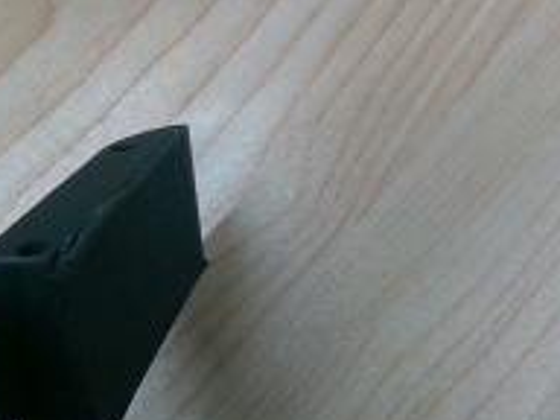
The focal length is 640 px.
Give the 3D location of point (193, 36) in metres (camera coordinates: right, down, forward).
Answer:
(-0.016, -0.033, 0.124)

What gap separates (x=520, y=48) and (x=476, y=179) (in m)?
0.029

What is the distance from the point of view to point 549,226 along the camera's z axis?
0.099 metres

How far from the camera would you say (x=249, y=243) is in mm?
107

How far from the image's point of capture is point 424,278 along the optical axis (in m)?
0.099

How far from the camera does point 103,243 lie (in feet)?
0.241

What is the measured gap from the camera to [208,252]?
10.7cm

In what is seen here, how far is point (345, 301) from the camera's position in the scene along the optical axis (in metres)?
0.100

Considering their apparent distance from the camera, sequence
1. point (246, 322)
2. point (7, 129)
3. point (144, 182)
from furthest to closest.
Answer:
point (7, 129), point (246, 322), point (144, 182)

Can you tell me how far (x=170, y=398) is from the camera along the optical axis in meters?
0.100

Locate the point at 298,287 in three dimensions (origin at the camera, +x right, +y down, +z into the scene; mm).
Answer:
(3, 12, 102)

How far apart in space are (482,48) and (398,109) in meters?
0.021

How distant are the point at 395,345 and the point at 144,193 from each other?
4.3 centimetres

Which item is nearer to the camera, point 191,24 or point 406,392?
point 406,392

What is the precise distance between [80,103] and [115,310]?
2.27 inches

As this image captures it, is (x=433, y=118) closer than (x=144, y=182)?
No

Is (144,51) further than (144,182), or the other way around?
(144,51)

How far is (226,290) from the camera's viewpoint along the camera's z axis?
104 millimetres

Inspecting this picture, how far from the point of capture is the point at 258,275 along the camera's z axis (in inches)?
4.10

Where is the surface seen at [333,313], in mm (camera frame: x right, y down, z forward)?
(9, 16, 100)

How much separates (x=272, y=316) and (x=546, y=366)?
1.67 inches

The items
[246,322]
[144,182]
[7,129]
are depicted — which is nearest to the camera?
[144,182]
